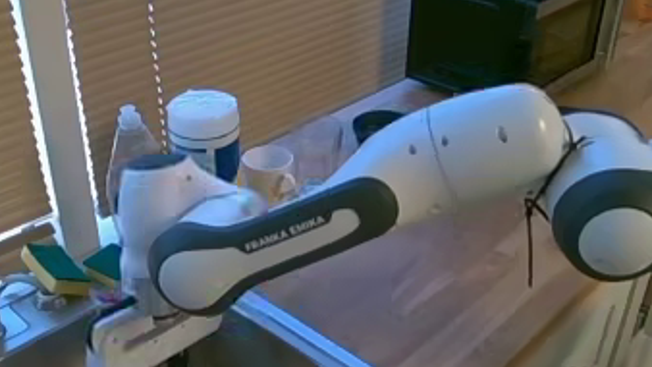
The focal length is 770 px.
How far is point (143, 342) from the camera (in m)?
0.904
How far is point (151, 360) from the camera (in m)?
0.922
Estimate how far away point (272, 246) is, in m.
0.743
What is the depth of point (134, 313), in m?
0.895
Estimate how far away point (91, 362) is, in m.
0.876
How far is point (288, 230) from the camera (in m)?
0.737
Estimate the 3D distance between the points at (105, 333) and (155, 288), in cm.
7.3
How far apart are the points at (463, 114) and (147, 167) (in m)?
0.342
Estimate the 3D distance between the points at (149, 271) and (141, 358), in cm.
11.3
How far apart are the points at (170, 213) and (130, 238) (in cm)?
5.6
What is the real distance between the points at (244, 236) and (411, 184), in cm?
16.8
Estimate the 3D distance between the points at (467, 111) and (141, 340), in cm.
45.5
